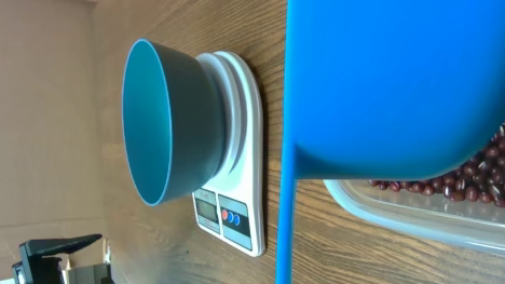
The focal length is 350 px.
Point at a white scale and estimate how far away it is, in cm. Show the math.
Pixel: (229, 197)
Endpoints: (224, 52), (229, 243)
Span in pixels = √((229 − 224)² + (243 − 52)²) = 191 px
Actual span ≈ 21.6 cm
Depth = focal length × actual span / span in pixels = 350 × 21.6 / 191 = 39.6 cm
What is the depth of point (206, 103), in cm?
32.6
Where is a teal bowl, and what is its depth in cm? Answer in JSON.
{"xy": [174, 125], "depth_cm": 29.6}
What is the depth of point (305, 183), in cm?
32.6
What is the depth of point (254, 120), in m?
0.349
